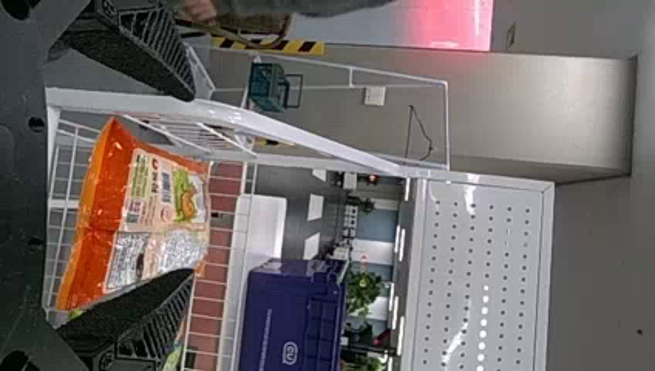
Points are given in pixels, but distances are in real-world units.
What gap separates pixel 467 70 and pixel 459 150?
0.523 m

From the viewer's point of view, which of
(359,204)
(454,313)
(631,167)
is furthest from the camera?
(359,204)

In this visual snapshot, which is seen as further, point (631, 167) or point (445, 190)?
point (631, 167)

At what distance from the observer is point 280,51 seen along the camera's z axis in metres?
2.307

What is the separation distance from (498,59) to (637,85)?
80.4 centimetres

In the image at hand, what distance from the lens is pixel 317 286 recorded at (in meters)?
1.106

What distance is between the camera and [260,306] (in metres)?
1.141

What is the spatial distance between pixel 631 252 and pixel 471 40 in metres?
1.560

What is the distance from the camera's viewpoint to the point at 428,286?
0.472m

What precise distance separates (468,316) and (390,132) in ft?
5.754

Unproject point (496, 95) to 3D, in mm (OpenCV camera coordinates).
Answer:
(1058, -558, 2083)

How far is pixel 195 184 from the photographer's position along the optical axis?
42.2 cm

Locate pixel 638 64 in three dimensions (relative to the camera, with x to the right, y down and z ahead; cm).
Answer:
(187.5, -72.3, 200.1)

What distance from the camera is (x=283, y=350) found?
3.667 feet

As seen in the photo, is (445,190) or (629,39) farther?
(629,39)

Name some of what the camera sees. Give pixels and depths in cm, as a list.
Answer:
- orange bag (139, 224): 32.1 cm

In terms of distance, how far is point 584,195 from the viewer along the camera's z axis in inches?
91.36

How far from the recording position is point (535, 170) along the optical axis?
222.0cm
